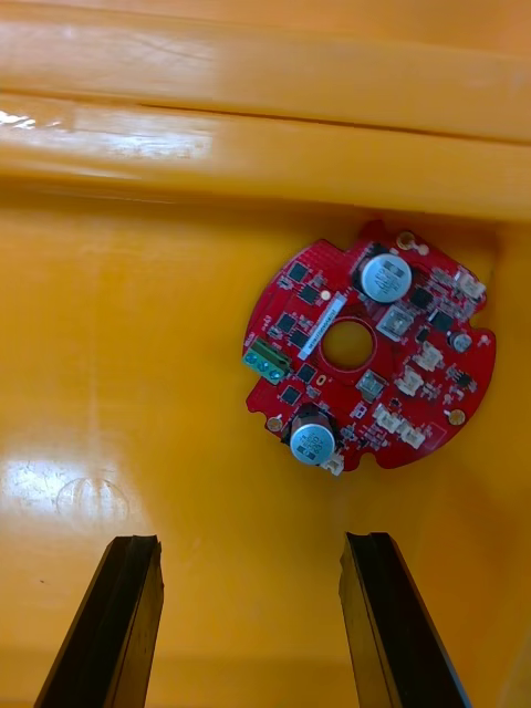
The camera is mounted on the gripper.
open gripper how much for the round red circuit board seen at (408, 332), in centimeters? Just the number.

9.1

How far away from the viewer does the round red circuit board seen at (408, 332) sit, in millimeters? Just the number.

158

